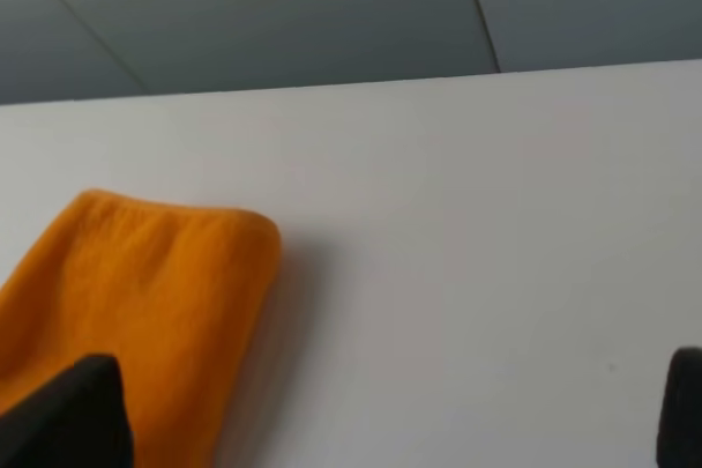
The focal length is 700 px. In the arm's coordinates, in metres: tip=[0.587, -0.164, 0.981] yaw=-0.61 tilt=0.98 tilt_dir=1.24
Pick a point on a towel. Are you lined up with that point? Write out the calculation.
Towel: at (127, 306)
Going straight down, the gripper lands: below the image
Error right in the image ≈ -0.240 m
Error up in the image ≈ 0.124 m
Image right, in the arm's axes = (cos(yaw), sin(yaw)) = (cos(-0.61), sin(-0.61)) = (0.820, -0.573)
Image up, in the arm's axes = (-sin(yaw), cos(yaw)) = (0.573, 0.820)
Move = error right · image right + error up · image up = -0.240 · (0.820, -0.573) + 0.124 · (0.573, 0.820) = (-0.126, 0.239) m
Target = tip + move = (0.587, -0.164) + (-0.126, 0.239) = (0.461, 0.075) m
Length of the move = √((-0.126)² + 0.239²) = 0.270 m
Lined up (within 0.02 m)? 0.270 ≥ 0.02, so no
